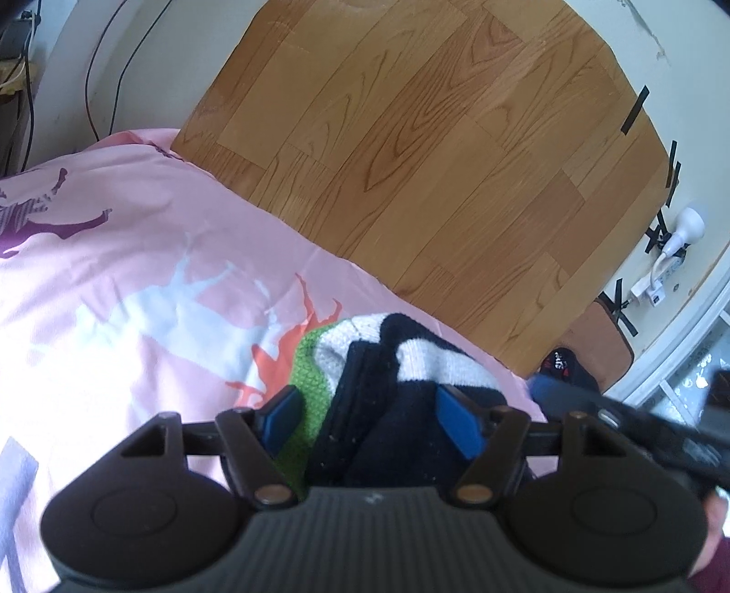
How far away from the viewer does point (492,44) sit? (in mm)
334
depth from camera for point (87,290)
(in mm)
155
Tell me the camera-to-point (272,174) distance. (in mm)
424
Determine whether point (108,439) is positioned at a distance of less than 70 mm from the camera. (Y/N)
N
